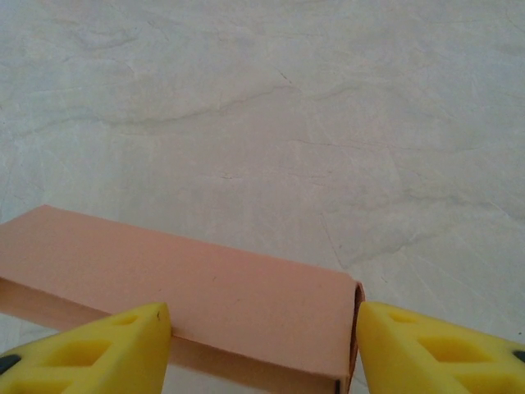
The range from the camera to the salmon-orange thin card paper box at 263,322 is 3.8 inches.
